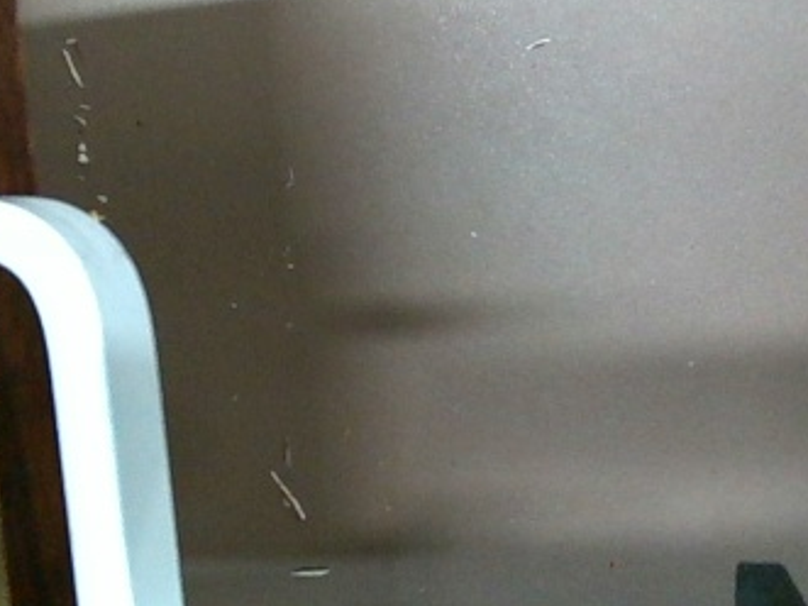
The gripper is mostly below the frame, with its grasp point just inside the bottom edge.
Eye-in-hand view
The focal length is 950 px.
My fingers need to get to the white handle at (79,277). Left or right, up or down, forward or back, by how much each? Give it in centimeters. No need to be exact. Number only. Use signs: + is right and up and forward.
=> [-4, +6, -5]
